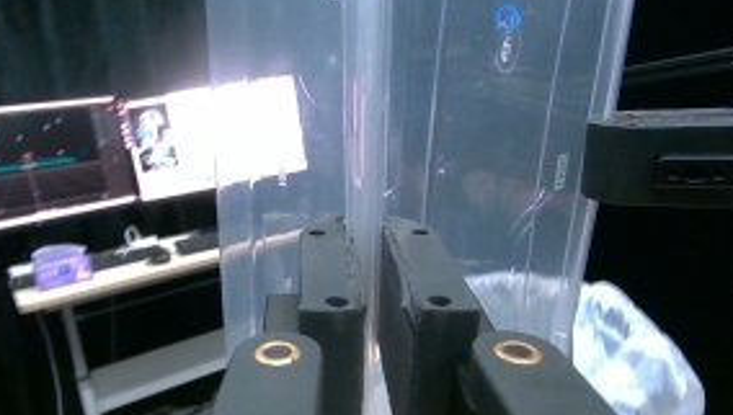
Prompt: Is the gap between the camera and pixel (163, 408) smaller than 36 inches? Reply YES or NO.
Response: NO

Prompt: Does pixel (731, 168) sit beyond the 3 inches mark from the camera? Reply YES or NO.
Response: YES

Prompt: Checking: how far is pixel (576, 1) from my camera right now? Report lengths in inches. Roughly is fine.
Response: around 8 inches

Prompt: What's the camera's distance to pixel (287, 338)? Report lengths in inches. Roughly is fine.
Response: around 3 inches

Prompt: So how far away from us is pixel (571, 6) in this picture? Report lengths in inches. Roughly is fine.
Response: around 8 inches

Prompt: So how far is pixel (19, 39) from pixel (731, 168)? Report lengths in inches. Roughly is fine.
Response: around 83 inches

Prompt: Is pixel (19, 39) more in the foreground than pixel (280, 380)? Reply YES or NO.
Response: NO

